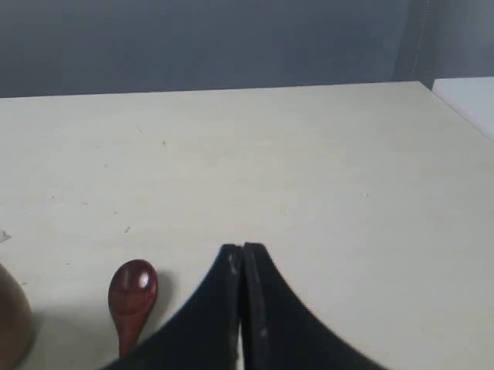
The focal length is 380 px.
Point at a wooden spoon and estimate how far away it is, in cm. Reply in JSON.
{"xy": [133, 292], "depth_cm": 30.2}
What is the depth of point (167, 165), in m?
0.477
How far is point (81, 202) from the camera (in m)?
0.420
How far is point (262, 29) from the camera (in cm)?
87.6
